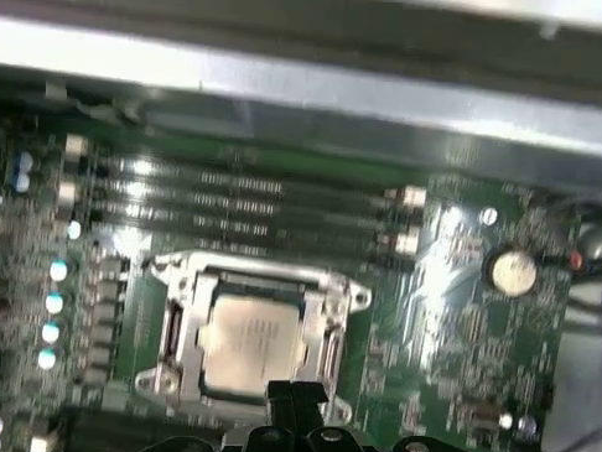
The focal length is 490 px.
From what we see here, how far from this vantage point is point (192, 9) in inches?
2.96

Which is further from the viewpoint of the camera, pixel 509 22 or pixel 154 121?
pixel 154 121

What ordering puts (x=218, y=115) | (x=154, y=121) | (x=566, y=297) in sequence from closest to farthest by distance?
(x=218, y=115)
(x=154, y=121)
(x=566, y=297)

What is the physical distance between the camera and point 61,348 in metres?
0.225

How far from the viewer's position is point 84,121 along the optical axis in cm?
22.0

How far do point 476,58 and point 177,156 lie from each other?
0.547ft

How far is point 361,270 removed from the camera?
23.3 cm

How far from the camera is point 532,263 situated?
232 mm

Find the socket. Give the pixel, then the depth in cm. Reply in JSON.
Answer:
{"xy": [170, 337], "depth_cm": 22.5}

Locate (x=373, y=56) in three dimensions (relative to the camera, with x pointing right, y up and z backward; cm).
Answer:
(1.2, 2.7, -7.9)

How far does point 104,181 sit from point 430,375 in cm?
17.8

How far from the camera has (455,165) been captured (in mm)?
218

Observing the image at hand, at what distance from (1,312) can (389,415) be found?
0.191 m

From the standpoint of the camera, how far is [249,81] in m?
0.078

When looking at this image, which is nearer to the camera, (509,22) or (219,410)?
(509,22)

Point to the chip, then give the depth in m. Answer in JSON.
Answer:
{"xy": [253, 337], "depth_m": 0.223}

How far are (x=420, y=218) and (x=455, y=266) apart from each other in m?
0.036

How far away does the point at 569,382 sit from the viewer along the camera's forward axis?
0.258 meters

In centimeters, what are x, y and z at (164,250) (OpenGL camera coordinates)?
(-6.4, -1.2, -22.6)
